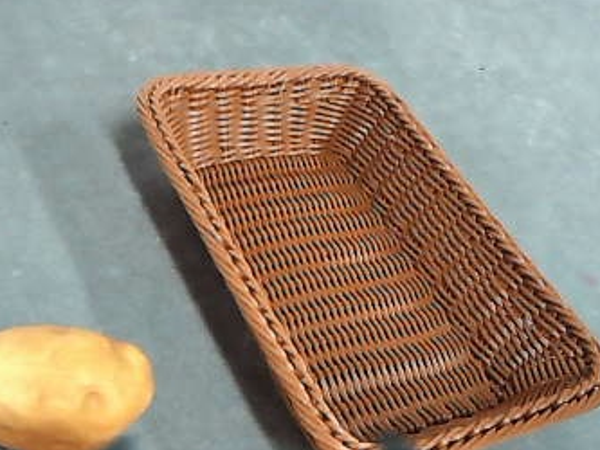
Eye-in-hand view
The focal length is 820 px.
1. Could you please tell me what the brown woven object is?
A wicker-style basket.
2. What's the camera's distance to the potato @ 49,389 (m)? Digits only.
0.351
3. What is the distance between the camera and the point at 208,81 (m)? Digits only.
0.535
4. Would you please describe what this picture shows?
An empty brown woven basket sits on a grey surface, with a yellowish, potato-like object at the lower left.
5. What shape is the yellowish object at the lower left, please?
It is a rounded, slightly lumpy oval.
6. Measure the point at 58,254 to the point at 177,17, straight line. Use m. Digits only.
0.290
7. The potato @ 49,389 is how far from the point at 98,243 (m)? Digits only.
0.157
